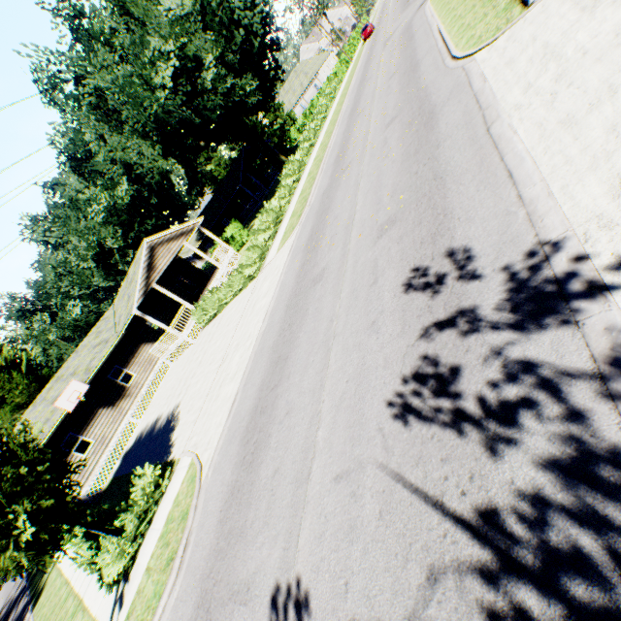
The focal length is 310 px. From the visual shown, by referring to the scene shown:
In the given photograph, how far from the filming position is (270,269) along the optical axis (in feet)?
53.2

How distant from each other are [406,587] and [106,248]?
52205mm

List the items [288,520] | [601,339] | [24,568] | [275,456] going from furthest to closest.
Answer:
[24,568] → [275,456] → [288,520] → [601,339]

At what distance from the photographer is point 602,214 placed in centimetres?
379

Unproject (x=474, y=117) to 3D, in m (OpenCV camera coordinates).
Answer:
(4.07, -4.77, 7.69)

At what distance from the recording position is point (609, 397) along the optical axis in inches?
111

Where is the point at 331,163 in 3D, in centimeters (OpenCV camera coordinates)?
(128, -900, 1902)

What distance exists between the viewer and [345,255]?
945cm

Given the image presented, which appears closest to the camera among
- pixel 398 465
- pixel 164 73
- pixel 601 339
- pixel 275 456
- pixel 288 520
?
pixel 601 339

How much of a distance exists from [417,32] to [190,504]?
91.0ft

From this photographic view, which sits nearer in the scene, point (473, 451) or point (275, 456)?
point (473, 451)

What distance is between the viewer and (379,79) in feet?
70.8

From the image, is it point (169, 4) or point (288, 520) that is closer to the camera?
point (288, 520)

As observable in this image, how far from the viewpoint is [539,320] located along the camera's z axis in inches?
146

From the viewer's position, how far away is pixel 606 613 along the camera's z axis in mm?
2209

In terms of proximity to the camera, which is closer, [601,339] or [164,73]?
[601,339]

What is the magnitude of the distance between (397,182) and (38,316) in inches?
3087

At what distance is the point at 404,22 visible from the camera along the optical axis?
1072 inches

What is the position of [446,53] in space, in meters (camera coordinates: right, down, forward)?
(5.51, -10.38, 12.55)

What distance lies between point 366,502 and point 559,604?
7.24 ft

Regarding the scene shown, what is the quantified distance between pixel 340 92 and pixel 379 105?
26.0 m

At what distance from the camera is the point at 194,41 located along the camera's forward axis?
22672 mm

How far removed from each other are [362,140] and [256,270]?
8.83 meters
